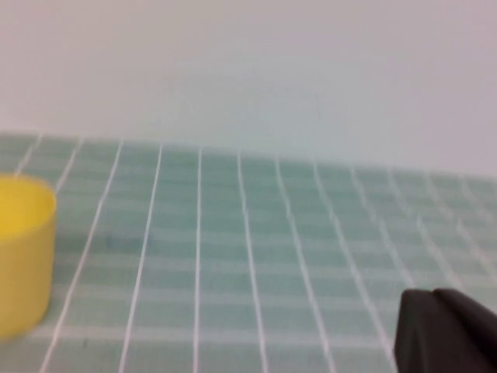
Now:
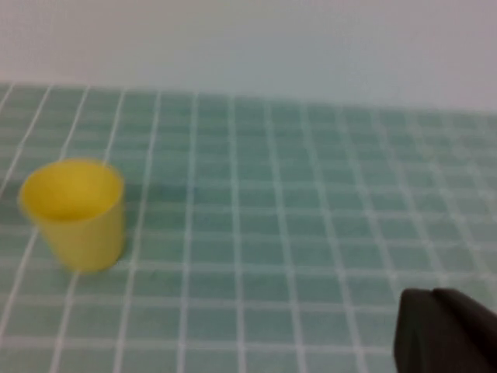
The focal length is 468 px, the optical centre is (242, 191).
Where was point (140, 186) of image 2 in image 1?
[83, 235]
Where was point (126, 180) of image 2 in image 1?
[63, 228]
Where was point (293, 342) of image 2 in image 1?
out of view
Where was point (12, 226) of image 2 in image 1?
out of view
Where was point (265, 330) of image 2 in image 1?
out of view
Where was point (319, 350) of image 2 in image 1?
out of view
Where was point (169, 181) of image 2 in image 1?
[117, 229]
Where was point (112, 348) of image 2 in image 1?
out of view
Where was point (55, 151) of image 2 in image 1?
out of view
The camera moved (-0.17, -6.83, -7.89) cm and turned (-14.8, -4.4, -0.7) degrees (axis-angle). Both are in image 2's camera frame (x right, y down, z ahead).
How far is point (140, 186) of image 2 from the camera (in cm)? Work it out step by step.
In image 1: (83, 235)
Lens distortion: small
Without the rotation = (83, 235) rotated by (14.8, 4.4, 0.7) degrees = (121, 112)
Parallax in y = 112 - 186 = -74 px
Pixels from centre = 112 - 191 = -79 px
Depth = (focal length * move down - pixels from centre * move ahead) / parallax = (468 * (-6.83) - (-79) * (-7.89)) / (-74) = (-3196.44 - 623.31) / (-74) = -3819.75 / (-74) = 51.6 cm
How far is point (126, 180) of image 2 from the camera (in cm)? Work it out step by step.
In image 1: (63, 228)
Lens distortion: small
Without the rotation = (63, 228) rotated by (14.8, 4.4, 0.7) degrees = (101, 105)
Parallax in y = 105 - 180 = -75 px
Pixels from centre = 105 - 191 = -86 px
Depth = (focal length * move down - pixels from centre * move ahead) / parallax = (468 * (-6.83) - (-86) * (-7.89)) / (-75) = (-3196.44 - 678.54) / (-75) = -3874.98 / (-75) = 51.7 cm
